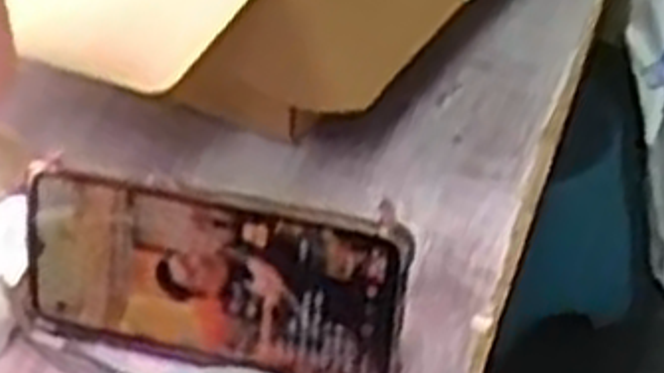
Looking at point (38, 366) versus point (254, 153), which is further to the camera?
point (254, 153)

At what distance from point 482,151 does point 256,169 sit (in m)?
0.116

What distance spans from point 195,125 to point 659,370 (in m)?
1.023

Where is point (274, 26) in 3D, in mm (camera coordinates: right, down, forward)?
(-28, -78, 732)

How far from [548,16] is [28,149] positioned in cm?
29.4

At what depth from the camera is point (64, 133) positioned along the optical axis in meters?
0.752

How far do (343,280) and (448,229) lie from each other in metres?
0.120

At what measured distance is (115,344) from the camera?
664mm

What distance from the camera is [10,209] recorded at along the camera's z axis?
685mm

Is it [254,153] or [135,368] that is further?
[254,153]

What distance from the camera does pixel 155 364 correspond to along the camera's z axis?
0.655m

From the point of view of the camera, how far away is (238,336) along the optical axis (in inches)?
25.41

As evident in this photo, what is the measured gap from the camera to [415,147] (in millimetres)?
765

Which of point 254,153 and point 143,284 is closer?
point 143,284

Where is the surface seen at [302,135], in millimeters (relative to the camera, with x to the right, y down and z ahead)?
(-15, -26, 762)

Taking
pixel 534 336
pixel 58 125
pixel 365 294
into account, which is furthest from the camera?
pixel 534 336

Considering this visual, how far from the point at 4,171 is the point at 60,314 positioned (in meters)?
0.121

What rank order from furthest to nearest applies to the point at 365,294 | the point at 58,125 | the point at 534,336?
the point at 534,336 > the point at 58,125 > the point at 365,294

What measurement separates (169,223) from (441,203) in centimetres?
16.2

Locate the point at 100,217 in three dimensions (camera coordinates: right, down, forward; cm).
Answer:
(-9.8, 1.3, 64.4)

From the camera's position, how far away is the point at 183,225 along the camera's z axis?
63.4 cm

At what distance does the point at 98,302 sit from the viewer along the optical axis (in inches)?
26.11

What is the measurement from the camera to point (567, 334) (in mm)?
1642
